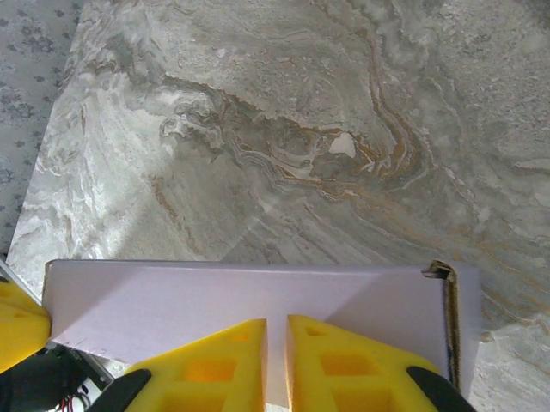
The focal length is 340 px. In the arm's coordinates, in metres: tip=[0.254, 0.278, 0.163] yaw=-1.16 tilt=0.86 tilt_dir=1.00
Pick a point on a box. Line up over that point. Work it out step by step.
Box: pixel (216, 304)
Going straight down, the gripper lands at: (288, 331)
Offset right in the picture ~ -0.029 m
Offset up in the picture ~ 0.007 m
Picture right, in the arm's axes = (cos(yaw), sin(yaw)) = (cos(-1.16), sin(-1.16)) = (0.399, -0.917)
Picture up, in the arm's axes = (-sin(yaw), cos(yaw)) = (0.917, 0.399)
Move = offset right * picture right + offset up * picture up = -0.029 * (0.399, -0.917) + 0.007 * (0.917, 0.399) = (-0.005, 0.029) m
Goal = tip + move = (0.254, 0.278) + (-0.005, 0.029) = (0.249, 0.307) m
Distance to move = sqrt((-0.005)**2 + 0.029**2) = 0.029 m
Lined up before moving (within 0.02 m)? 0.029 >= 0.02, so no
